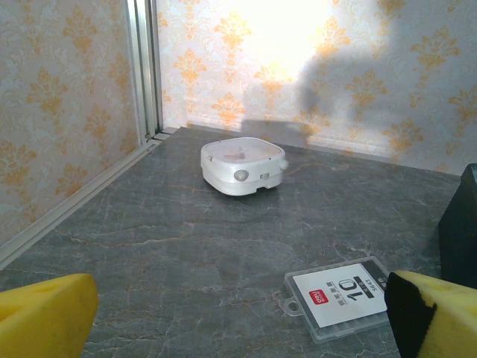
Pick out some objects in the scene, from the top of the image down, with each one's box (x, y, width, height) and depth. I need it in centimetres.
1. white plastic device: [200, 137, 88, 59], 31.7 cm
2. black box: [438, 163, 39, 126], 25.9 cm
3. clear plastic case: [282, 257, 107, 87], 22.1 cm

